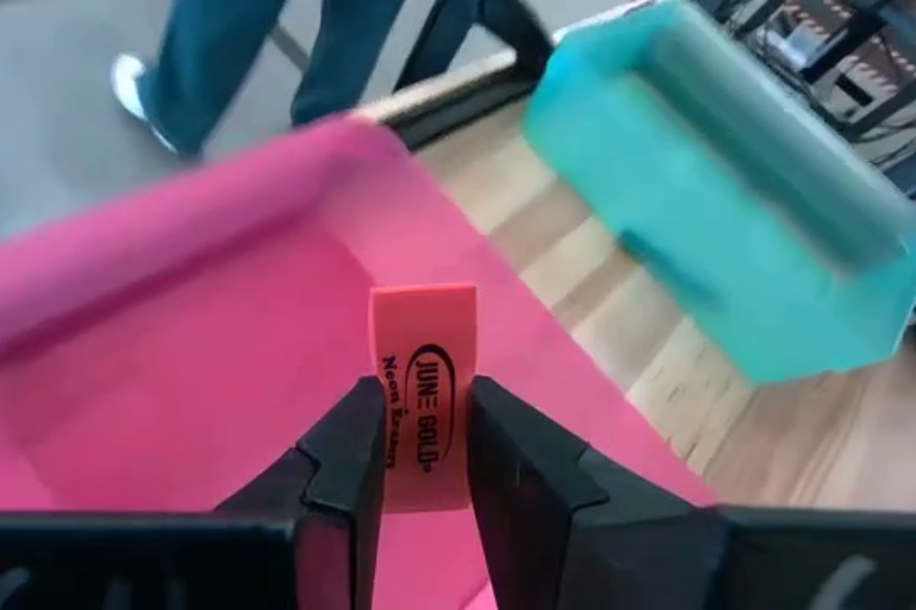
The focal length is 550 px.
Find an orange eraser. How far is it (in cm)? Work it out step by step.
Position in the image: (423, 316)
Edge pixels: (423, 287), (423, 510)
Size in pixels = 510 - 287 = 223 px
Actual size ≈ 4.2 cm
Distance from the camera = focal length * actual size / size in pixels = 550 * 4.2 / 223 = 10.4 cm
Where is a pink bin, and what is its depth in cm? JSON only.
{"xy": [129, 349], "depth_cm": 22.4}
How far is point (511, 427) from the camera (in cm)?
8.3
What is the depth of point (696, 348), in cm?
33.5
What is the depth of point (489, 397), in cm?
9.5
